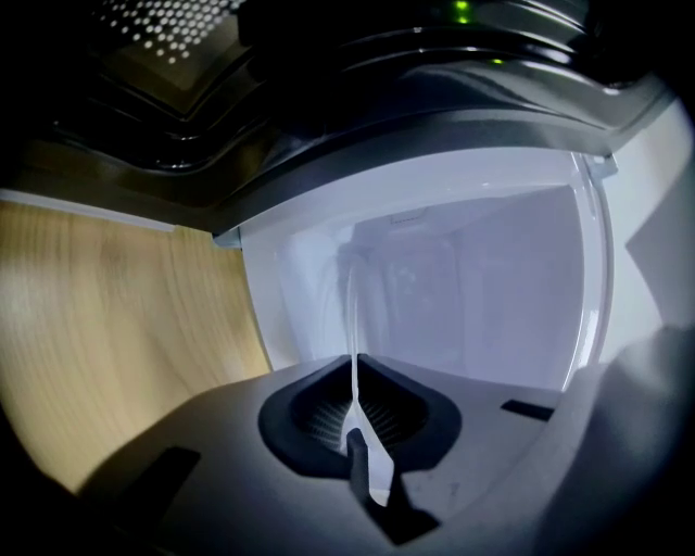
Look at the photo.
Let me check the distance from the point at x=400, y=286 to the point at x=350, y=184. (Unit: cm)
about 28.6 cm
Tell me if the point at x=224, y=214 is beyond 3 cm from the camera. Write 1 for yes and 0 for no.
1
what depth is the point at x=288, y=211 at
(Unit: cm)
about 8.4 cm
